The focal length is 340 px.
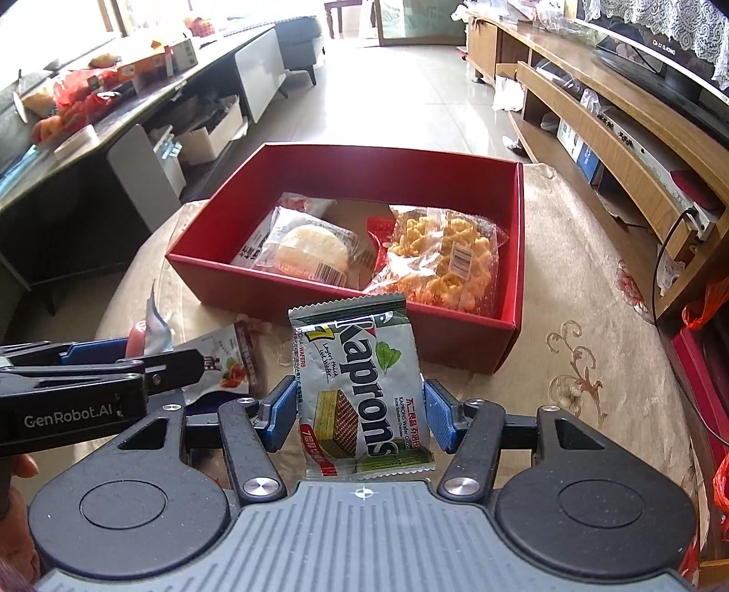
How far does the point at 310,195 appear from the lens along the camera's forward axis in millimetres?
376

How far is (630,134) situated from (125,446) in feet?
2.196

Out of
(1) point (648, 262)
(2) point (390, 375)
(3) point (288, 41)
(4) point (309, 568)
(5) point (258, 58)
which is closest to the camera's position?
(4) point (309, 568)

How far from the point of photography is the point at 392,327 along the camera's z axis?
140 mm

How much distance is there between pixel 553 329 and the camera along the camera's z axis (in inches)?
9.85

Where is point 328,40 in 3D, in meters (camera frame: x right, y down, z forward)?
(-0.319, -2.373, 2.333)

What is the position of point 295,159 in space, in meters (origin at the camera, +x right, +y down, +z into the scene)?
(-0.077, -0.165, 0.348)

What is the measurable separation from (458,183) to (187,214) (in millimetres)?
341

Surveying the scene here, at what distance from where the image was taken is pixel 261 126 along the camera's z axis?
119.1cm

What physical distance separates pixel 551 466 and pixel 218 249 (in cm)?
32.9

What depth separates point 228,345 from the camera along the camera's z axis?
26.5 cm

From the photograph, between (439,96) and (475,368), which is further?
(439,96)

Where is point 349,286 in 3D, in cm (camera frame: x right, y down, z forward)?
(-1.2, -1.7, 27.3)

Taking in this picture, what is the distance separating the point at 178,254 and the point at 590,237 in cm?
40.0

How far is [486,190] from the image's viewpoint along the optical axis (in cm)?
30.3

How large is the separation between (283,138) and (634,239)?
1111 mm

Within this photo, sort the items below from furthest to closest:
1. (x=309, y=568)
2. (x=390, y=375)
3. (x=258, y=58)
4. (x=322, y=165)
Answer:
(x=258, y=58), (x=322, y=165), (x=390, y=375), (x=309, y=568)

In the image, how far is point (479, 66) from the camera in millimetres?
1139

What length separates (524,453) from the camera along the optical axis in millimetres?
201

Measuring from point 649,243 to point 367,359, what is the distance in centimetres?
67.8

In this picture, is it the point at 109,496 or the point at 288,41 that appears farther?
the point at 288,41

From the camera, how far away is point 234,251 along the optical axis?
1.098 ft

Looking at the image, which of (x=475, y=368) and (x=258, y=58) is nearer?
(x=475, y=368)
